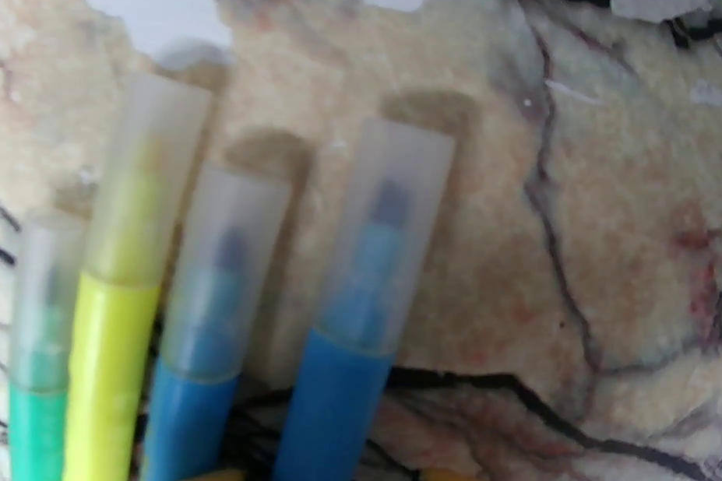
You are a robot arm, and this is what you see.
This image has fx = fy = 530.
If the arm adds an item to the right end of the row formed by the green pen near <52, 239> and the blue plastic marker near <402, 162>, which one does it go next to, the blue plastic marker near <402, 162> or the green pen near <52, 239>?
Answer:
The blue plastic marker.
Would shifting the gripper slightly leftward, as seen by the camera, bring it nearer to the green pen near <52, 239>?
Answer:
Yes.
